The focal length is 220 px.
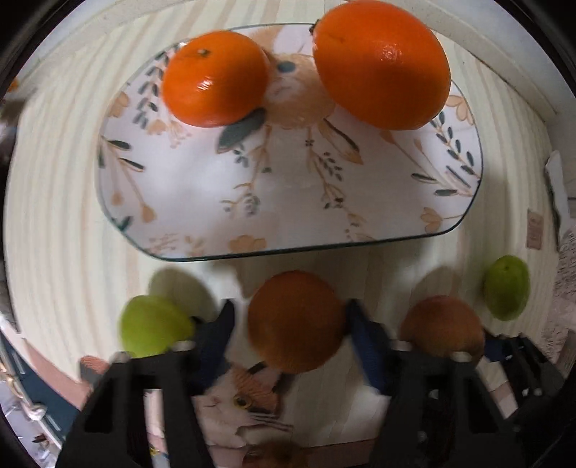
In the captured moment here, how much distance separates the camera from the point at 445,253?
14.4 centimetres

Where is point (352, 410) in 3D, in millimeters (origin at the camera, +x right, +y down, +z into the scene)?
(57, 151, 153)

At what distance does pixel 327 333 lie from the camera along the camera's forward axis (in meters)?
0.096

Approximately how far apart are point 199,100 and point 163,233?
7.6 cm

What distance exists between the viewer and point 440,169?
0.127 metres

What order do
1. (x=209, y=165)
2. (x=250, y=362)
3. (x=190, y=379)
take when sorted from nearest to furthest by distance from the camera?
(x=190, y=379)
(x=209, y=165)
(x=250, y=362)

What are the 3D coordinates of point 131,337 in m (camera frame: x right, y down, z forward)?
(-0.089, 0.052, 0.093)

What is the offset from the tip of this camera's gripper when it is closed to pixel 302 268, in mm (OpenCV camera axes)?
(8, -20, 9)

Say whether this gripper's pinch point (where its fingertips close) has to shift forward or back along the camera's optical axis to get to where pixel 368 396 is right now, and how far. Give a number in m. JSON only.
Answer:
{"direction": "forward", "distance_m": 0.022}

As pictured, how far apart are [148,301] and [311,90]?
6.65 inches

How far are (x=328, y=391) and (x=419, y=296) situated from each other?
106 millimetres

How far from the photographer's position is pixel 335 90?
9.2 cm

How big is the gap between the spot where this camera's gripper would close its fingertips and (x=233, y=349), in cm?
5.9

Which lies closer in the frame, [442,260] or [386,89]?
[386,89]

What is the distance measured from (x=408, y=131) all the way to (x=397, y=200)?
55 mm

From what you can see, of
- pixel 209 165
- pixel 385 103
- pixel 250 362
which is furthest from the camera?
pixel 250 362

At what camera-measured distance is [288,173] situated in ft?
0.415

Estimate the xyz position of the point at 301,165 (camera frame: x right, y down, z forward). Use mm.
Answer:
(7, -47, 126)

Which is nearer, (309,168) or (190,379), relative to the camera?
(190,379)

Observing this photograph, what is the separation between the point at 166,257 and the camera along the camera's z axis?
106 mm

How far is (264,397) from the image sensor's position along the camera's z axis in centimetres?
14.7

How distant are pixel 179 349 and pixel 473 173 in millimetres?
204

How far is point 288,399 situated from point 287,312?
0.110m

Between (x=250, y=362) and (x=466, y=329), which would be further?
(x=250, y=362)

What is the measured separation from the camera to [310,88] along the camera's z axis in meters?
0.121

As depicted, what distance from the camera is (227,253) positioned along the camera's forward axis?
0.355 feet

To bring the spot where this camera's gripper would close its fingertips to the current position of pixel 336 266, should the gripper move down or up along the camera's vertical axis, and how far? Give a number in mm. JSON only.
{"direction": "up", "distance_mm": 20}
